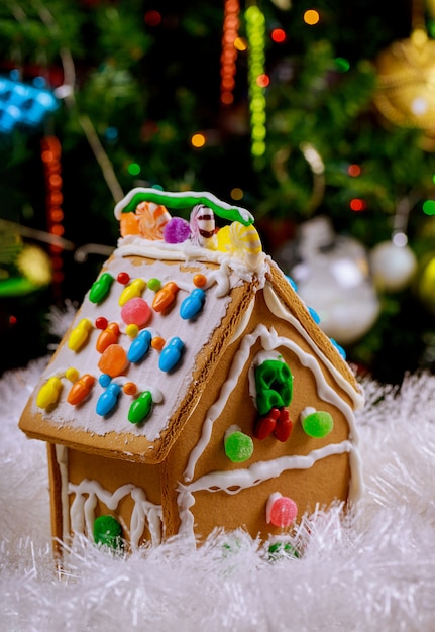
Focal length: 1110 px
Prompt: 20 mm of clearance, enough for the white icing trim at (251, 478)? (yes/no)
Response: Yes

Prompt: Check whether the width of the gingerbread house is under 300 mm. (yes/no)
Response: Yes

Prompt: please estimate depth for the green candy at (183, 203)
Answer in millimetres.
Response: 570 mm

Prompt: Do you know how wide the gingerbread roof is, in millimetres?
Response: 143 mm

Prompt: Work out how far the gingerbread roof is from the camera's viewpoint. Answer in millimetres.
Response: 552 mm

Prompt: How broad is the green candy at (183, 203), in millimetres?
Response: 9 mm

